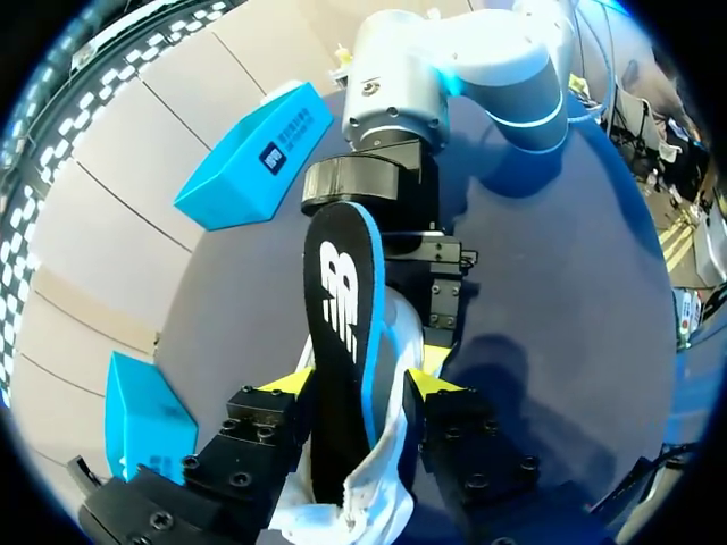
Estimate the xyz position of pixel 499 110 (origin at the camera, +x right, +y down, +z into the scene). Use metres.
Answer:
(0.132, -0.160, 0.160)

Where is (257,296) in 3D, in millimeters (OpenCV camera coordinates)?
(-162, 29, 348)

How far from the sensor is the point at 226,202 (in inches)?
15.72

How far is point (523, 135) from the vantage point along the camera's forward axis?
17.6cm

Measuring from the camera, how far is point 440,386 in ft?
0.297

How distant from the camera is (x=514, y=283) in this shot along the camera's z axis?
0.204 m

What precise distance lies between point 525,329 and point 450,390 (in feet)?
0.483

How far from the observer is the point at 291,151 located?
1.460ft

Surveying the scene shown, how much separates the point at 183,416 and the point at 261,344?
23.6 cm

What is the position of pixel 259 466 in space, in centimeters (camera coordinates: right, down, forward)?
(-3.1, 5.6, 5.1)

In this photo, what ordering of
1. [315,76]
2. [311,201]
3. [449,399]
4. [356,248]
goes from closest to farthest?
[449,399] < [356,248] < [311,201] < [315,76]

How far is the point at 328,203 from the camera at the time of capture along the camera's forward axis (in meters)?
0.119

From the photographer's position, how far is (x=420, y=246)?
15.8cm

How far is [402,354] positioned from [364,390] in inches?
1.72

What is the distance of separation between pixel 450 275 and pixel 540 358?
0.409 feet

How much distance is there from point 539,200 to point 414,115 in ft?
0.645

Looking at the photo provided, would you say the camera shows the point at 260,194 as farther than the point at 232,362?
Yes

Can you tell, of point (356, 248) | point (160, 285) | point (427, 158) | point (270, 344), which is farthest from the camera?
point (160, 285)

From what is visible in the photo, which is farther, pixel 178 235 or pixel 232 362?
pixel 178 235

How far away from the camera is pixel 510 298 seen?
0.654 ft

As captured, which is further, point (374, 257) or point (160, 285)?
point (160, 285)

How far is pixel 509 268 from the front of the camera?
0.211m

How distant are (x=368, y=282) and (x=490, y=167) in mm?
294
